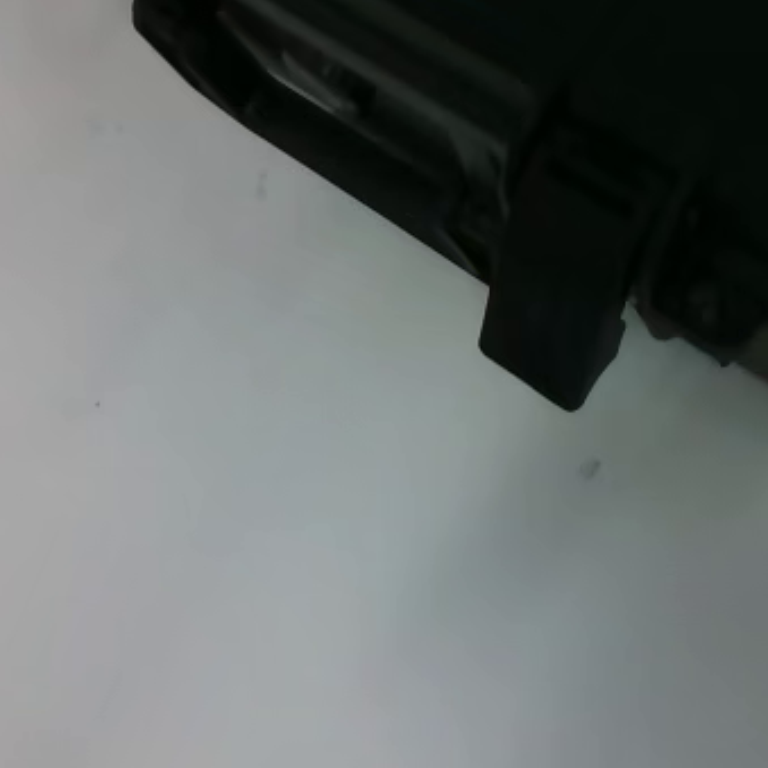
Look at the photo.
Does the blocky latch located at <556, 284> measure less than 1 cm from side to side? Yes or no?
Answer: No.
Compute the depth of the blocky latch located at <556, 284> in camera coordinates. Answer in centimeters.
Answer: About 24 cm.
